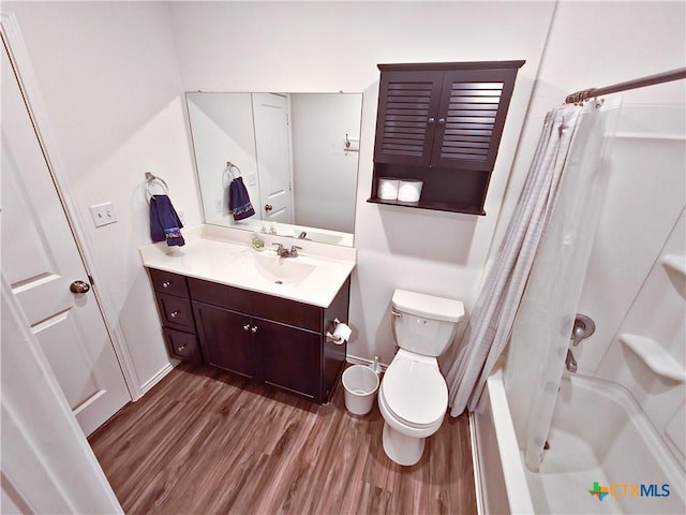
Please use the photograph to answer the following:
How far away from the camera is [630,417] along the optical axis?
50.6 inches

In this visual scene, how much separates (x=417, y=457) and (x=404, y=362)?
0.48 metres

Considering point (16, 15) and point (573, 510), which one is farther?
point (573, 510)

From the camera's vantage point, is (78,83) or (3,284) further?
(78,83)

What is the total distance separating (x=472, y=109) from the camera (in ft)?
3.94

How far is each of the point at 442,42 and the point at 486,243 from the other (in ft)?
3.26

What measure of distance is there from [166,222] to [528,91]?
1991mm

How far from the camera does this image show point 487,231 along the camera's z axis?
59.5 inches

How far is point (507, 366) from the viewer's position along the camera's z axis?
1.49 m

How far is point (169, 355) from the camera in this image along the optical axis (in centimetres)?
199

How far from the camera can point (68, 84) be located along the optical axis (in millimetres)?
1221

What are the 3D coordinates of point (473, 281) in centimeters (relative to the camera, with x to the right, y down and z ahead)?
(76, 14, 163)

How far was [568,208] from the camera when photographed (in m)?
1.10

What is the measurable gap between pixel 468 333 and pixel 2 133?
229 cm

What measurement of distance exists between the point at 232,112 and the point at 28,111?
925 millimetres

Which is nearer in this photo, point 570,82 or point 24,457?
point 24,457

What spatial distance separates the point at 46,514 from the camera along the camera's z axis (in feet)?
1.51

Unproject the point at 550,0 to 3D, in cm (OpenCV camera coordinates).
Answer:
(83, -103, 112)

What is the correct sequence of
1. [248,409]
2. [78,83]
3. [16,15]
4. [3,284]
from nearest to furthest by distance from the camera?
[3,284], [16,15], [78,83], [248,409]

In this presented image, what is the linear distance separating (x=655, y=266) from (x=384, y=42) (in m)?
1.58

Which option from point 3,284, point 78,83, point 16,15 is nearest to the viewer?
point 3,284

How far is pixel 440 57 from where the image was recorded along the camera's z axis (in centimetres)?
130

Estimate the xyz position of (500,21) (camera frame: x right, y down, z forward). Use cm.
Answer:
(67, -100, 120)
